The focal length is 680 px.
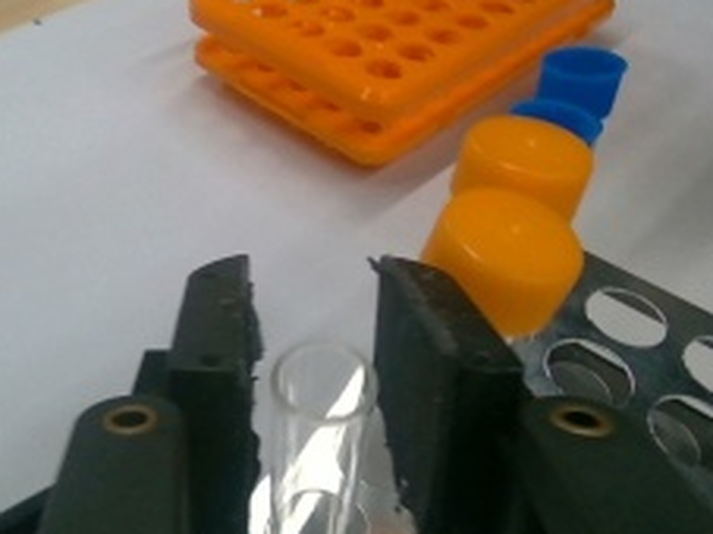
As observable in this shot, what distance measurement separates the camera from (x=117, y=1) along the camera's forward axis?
1.358 ft

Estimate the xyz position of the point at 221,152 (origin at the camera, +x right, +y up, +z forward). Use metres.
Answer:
(-0.065, 0.054, 0.321)

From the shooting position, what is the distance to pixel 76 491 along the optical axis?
0.06 meters

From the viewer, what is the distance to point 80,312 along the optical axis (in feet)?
0.79

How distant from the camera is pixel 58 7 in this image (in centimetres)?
43.9

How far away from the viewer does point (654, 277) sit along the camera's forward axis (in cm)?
30.4

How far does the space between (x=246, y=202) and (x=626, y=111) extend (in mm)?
221

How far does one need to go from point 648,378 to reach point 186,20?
0.34 m

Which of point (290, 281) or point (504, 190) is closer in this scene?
point (504, 190)

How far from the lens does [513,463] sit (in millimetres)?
76

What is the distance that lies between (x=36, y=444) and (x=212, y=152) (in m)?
0.17

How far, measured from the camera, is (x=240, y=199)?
30.0 cm

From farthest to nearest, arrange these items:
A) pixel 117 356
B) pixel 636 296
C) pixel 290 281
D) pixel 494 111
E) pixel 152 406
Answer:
pixel 494 111, pixel 290 281, pixel 117 356, pixel 636 296, pixel 152 406

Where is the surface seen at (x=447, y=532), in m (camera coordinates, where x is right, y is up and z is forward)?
(0.011, -0.032, 0.082)

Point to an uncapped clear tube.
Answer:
(318, 453)

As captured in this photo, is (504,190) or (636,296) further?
(636,296)

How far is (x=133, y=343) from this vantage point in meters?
0.23
